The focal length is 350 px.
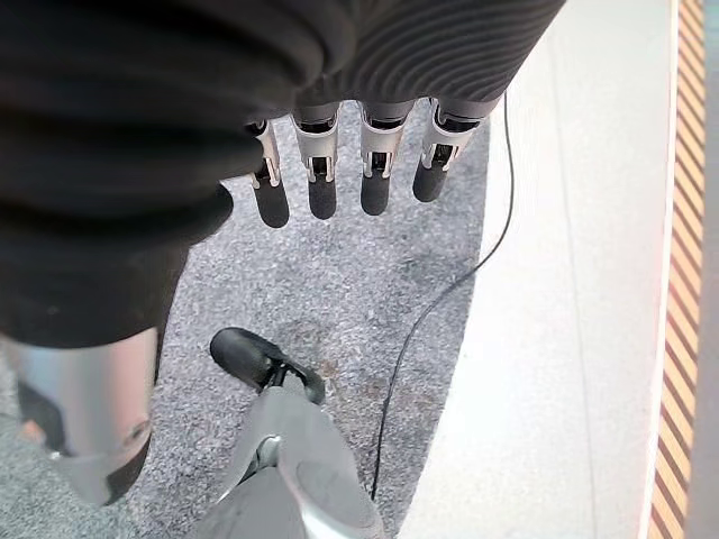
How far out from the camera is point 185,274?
0.580 metres

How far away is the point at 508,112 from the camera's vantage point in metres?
0.749

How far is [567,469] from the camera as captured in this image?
0.632m

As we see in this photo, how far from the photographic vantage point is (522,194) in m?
0.718

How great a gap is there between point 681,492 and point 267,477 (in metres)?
0.841

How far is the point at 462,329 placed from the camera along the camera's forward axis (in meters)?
0.645

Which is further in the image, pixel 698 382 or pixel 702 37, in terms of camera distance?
pixel 702 37

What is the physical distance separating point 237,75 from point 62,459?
0.237 feet

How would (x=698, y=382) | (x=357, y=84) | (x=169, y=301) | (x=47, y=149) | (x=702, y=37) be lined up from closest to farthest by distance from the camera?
(x=47, y=149)
(x=169, y=301)
(x=357, y=84)
(x=698, y=382)
(x=702, y=37)

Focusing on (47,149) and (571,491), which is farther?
(571,491)

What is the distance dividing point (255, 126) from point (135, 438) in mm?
94

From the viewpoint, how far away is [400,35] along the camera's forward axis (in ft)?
0.264

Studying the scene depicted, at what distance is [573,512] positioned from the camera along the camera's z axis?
62.6 centimetres

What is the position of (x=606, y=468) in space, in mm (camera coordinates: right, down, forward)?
(476, 326, 642)

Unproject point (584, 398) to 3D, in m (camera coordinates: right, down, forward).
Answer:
(0.447, 0.202, 0.659)

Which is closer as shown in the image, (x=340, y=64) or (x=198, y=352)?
(x=340, y=64)

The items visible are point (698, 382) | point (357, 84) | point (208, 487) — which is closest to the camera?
point (357, 84)

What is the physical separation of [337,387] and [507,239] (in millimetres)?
434

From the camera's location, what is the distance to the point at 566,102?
782 mm

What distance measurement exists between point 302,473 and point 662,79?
119.0cm

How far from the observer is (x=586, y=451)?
0.643m

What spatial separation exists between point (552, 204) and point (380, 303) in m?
0.423

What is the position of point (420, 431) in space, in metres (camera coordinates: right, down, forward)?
(0.131, 0.243, 0.603)
